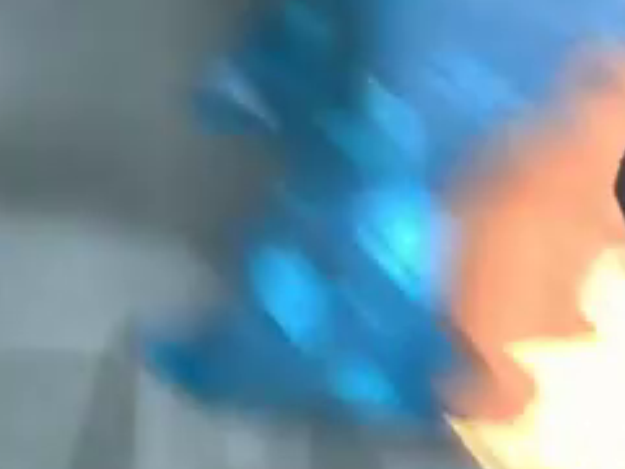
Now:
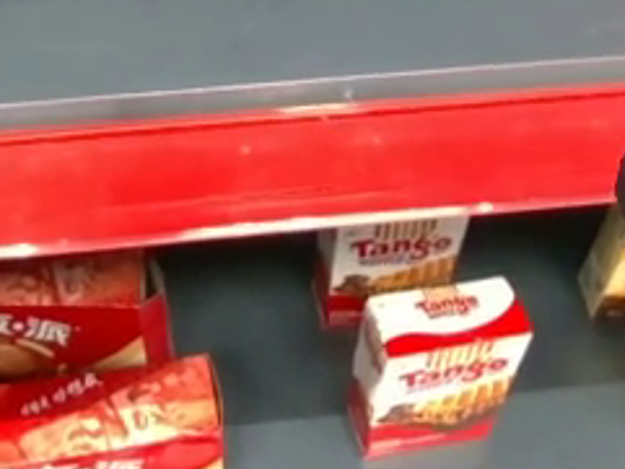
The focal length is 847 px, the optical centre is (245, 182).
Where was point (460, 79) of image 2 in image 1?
out of view
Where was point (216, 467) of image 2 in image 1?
out of view
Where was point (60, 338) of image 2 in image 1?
out of view
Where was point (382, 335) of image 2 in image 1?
out of view
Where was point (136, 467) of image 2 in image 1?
out of view
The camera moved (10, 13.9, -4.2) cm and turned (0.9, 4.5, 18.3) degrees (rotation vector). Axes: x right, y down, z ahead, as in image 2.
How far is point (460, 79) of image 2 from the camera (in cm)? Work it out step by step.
In image 1: out of view, so can't triangulate
Depth by eye ≈ 27.1 cm
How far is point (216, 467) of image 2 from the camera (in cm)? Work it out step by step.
In image 1: out of view, so can't triangulate
Depth by eye ≈ 55.0 cm
